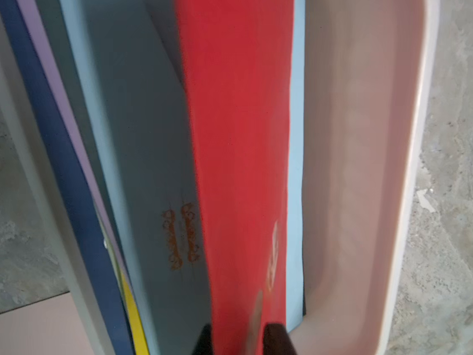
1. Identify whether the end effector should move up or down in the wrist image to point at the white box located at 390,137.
up
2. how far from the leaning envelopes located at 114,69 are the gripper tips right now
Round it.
10 cm
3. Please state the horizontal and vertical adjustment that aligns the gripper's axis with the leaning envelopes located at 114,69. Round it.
4 cm to the left, 7 cm up
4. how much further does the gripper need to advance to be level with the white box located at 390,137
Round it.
6 cm
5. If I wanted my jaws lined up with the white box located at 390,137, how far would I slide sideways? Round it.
7 cm to the right
